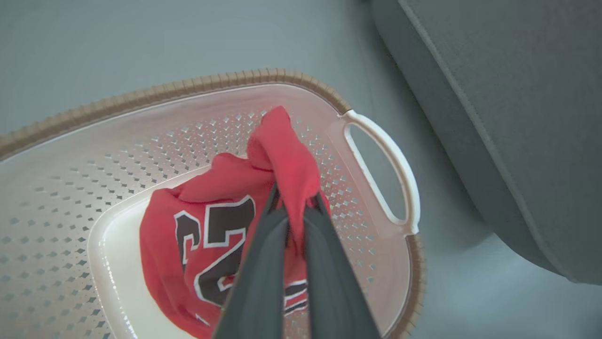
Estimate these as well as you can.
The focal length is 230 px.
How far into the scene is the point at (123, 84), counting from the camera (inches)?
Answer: 12.4 in
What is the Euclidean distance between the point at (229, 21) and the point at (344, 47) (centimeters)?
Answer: 21.6 cm
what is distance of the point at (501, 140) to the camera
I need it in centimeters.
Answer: 27.4 cm
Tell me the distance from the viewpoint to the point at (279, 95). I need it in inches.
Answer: 8.4 in
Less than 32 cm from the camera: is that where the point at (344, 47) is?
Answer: no
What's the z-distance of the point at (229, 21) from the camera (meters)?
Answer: 0.391 m
